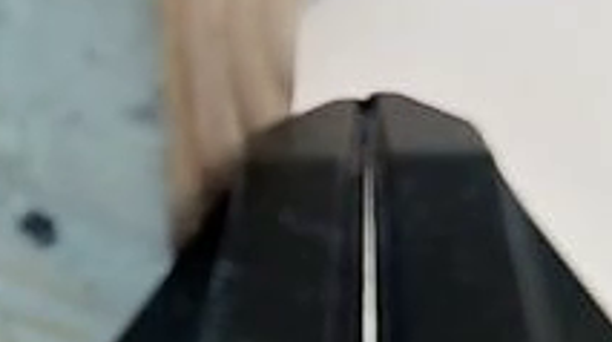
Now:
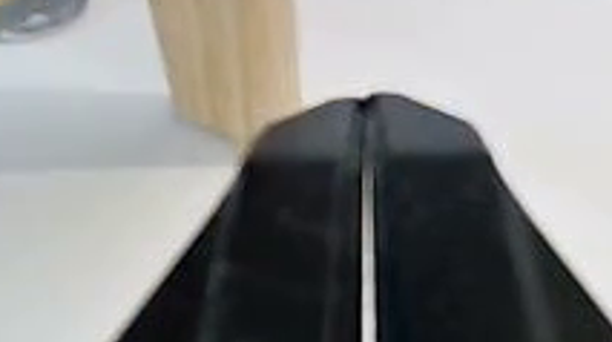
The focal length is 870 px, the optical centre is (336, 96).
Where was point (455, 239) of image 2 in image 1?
on the gripper
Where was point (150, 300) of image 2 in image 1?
on the gripper
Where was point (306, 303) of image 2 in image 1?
on the gripper
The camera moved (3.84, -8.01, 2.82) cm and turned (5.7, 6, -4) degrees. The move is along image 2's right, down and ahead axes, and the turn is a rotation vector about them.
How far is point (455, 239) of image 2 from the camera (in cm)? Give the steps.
Same point in image 1: it moves with the camera, so can't triangulate
Depth ≈ 7.0 cm
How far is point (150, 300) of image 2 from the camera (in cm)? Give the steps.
Same point in image 1: it moves with the camera, so can't triangulate
Depth ≈ 6.8 cm
